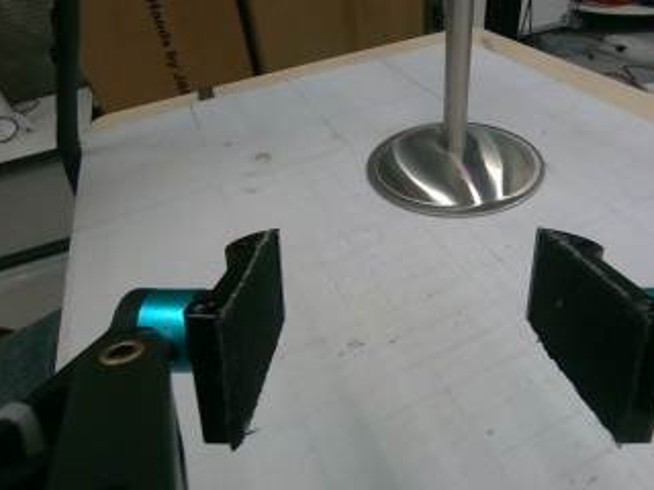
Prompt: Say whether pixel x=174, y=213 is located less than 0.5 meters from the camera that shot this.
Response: yes

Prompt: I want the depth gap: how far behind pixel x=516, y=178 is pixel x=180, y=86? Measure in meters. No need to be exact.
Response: 1.45 meters

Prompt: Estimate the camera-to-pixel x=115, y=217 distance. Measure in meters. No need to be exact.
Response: 0.39 meters

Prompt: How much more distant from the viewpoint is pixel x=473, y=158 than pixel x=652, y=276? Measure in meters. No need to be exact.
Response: 0.10 meters

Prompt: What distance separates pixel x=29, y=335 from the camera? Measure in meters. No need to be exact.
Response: 0.43 meters

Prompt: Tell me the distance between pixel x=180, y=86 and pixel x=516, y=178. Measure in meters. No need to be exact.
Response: 1.72 meters

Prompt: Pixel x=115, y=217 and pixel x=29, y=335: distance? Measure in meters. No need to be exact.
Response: 0.15 meters

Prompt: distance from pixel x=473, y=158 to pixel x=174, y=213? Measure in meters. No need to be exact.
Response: 0.25 meters

